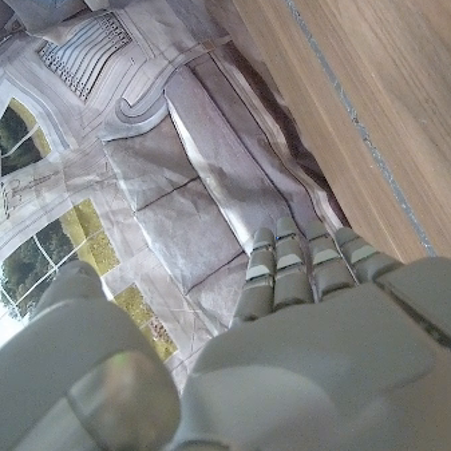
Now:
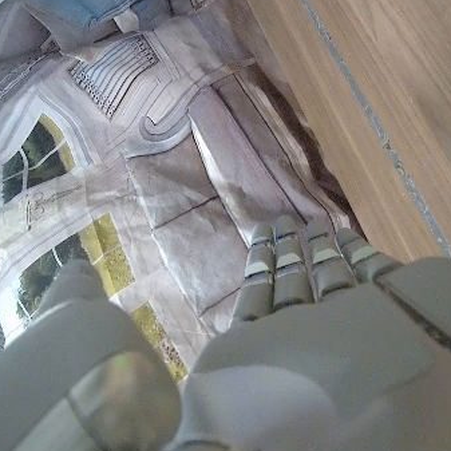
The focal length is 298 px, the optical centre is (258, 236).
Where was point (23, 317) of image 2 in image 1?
[8, 305]
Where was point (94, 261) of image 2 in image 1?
[77, 246]
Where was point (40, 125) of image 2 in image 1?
[11, 110]
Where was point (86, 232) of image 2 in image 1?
[67, 217]
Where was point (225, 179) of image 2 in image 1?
[205, 160]
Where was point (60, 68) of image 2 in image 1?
[28, 50]
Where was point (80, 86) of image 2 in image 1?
[51, 68]
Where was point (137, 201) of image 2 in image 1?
[117, 185]
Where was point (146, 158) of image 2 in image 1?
[124, 141]
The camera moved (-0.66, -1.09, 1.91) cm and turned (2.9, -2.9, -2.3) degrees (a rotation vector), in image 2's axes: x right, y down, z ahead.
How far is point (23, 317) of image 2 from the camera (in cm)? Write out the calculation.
Match in image 1: (8, 305)
Lens distortion: small, but non-square pixels can throw off triangulation
Depth ≈ 61.2 cm
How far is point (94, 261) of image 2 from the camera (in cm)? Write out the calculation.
Match in image 1: (77, 246)
Lens distortion: small
Without the rotation = (77, 246) rotated by (-2.9, 2.9, 2.3) degrees = (96, 254)
Shift in y = 254 - 261 = -7 px, too small to triangulate
Depth ≈ 57.2 cm
